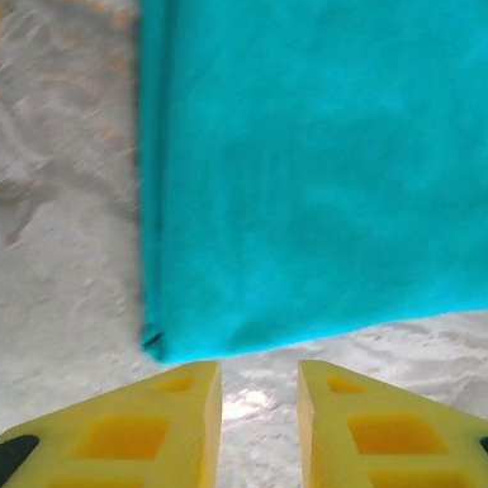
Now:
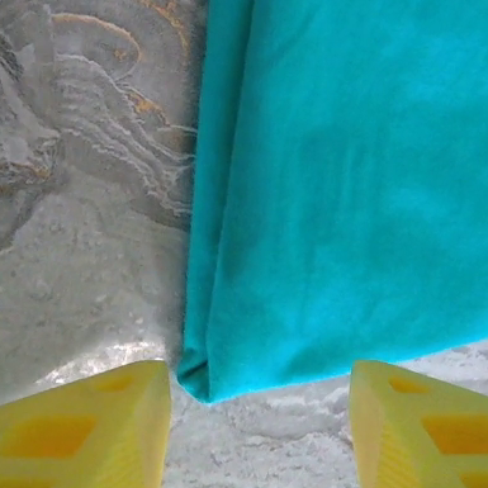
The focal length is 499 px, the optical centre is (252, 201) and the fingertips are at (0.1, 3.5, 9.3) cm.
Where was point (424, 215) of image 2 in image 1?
[339, 207]
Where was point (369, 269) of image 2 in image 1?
[293, 251]
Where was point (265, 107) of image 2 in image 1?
[185, 124]
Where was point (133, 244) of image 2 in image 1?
[109, 238]
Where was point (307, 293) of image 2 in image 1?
[241, 270]
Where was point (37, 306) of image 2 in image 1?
[40, 287]
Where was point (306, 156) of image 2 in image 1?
[225, 161]
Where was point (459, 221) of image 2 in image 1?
[373, 210]
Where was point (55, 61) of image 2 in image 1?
[41, 108]
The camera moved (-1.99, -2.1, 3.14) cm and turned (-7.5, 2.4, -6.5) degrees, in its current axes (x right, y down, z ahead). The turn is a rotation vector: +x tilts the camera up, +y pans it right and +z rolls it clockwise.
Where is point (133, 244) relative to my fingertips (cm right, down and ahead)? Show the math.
In image 1: (109, 238)
Lens distortion: small
Corrected for the turn = (109, 238) rotated by (7.5, -2.4, 6.5) degrees = (86, 155)
Parallax in y = 155 − 244 = -89 px
Pixels from centre = 155 − 201 = -46 px
Depth = (focal length × move down − pixels from centre × move ahead) / parallax = (499 × (-2.1) − (-46) × 3.14) / (-89) = (-1047.9 − (-144.44)) / (-89) = -903.46 / (-89) = 10.2 cm
Right of the camera = (x − centre x) × depth / focal length = (133 − 252) × 10.2 / 499 = -2.4 cm
Down from the camera = (y − centre y) × depth / focal length = (244 − 201) × 10.2 / 499 = 0.9 cm
Offset = (right, down, depth) − fingertips = (-2.4, 0.9, 10.2) − (0.1, 3.5, 9.3) = (-2.5, -2.6, 0.9) cm
Between the fingers? no
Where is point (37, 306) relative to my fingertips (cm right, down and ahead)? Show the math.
In image 1: (40, 287)
Lens distortion: small
Corrected for the turn = (40, 287) rotated by (7.5, -2.4, 6.5) degrees = (13, 196)
Parallax in y = 196 − 306 = -110 px
Pixels from centre = 196 − 201 = -5 px
Depth = (focal length × move down − pixels from centre × move ahead) / parallax = (499 × (-2.1) − (-5) × 3.14) / (-110) = (-1047.9 − (-15.7)) / (-110) = -1032.2 / (-110) = 9.4 cm
Right of the camera = (x − centre x) × depth / focal length = (37 − 252) × 9.4 / 499 = -4.1 cm
Down from the camera = (y − centre y) × depth / focal length = (306 − 201) × 9.4 / 499 = 2.0 cm
Offset = (right, down, depth) − fingertips = (-4.1, 2.0, 9.4) − (0.1, 3.5, 9.3) = (-4.2, -1.5, 0.1) cm
Between the fingers? maybe
